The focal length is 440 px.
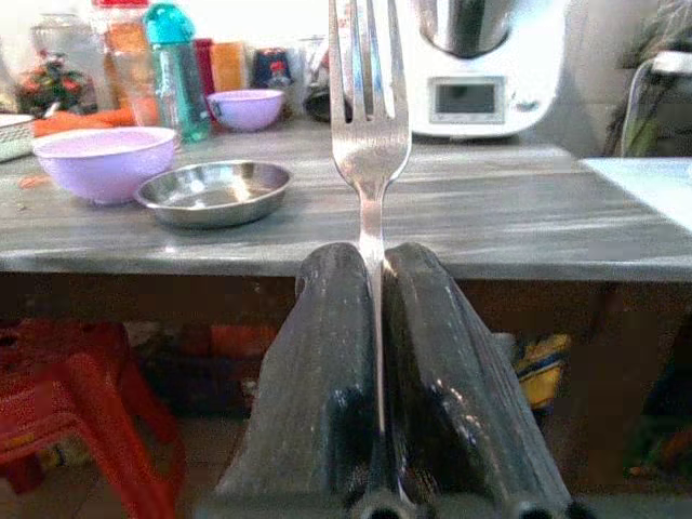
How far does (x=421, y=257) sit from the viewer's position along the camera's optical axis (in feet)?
0.293

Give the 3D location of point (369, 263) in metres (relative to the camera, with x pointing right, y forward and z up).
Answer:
(0.006, 0.106, -0.002)

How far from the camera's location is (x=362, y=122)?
119 mm

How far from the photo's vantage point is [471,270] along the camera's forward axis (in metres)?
0.347

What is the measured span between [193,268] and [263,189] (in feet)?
0.468

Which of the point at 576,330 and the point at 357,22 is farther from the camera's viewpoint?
the point at 576,330

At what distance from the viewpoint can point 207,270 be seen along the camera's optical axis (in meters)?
0.368

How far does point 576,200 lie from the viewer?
45.9 centimetres

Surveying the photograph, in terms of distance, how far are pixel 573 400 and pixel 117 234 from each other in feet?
1.579

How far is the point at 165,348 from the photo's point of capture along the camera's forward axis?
1.098 m

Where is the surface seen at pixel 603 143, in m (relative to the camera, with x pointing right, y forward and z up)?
(0.585, 0.991, 0.251)

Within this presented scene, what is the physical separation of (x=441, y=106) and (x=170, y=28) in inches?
17.38

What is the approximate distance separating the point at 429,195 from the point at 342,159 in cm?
37.8

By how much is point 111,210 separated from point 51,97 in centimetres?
55.0

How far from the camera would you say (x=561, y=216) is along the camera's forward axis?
42.1cm

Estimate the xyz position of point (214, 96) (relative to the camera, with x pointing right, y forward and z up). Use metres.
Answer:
(-0.247, 0.829, 0.297)

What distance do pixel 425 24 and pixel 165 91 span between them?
1.415 ft

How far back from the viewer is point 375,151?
11.7 centimetres

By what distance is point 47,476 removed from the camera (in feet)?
3.232

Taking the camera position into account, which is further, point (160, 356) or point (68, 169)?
point (160, 356)

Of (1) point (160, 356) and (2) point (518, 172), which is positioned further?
(1) point (160, 356)

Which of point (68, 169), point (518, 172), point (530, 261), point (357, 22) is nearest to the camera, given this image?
point (357, 22)

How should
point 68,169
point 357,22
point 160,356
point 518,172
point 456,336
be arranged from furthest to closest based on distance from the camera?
point 160,356, point 518,172, point 68,169, point 357,22, point 456,336
